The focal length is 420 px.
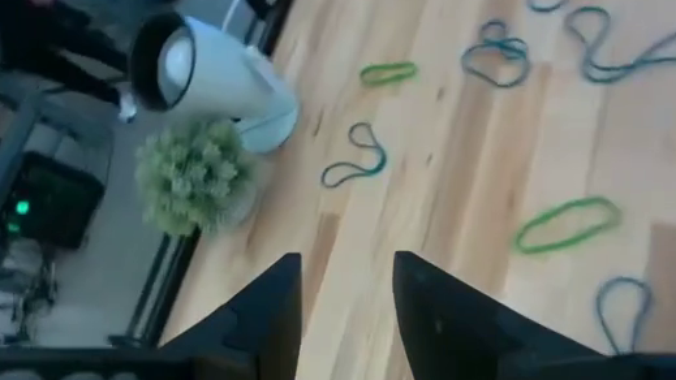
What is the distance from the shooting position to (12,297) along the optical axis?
277.7cm

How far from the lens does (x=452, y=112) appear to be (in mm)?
435

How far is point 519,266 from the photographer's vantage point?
345 millimetres

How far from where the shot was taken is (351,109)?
515 millimetres

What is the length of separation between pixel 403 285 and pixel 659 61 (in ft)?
1.208

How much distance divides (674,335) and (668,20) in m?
0.248

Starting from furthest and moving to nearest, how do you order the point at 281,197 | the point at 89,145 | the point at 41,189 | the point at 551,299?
the point at 89,145 > the point at 41,189 > the point at 281,197 > the point at 551,299

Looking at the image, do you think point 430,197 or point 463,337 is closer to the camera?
point 463,337

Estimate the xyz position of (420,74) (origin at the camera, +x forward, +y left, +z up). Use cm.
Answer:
(47.8, -9.1, 12.8)

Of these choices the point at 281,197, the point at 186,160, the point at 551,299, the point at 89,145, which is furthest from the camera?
the point at 89,145

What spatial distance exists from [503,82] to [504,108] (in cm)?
3.0

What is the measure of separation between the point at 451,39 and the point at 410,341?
44.2cm

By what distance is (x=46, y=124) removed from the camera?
113.14 inches

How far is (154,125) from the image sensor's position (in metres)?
2.739

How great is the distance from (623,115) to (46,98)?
3423 mm

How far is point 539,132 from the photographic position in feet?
1.242

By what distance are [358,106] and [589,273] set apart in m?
0.299

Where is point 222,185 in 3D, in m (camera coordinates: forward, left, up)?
(0.447, 0.125, 0.005)

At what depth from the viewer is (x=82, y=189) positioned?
264.7cm

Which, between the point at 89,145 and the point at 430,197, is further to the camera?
the point at 89,145

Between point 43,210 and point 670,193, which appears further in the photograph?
point 43,210

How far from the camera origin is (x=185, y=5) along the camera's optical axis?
3.139 metres

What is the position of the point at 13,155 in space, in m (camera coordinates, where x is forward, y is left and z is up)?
(2.520, 2.043, 0.219)
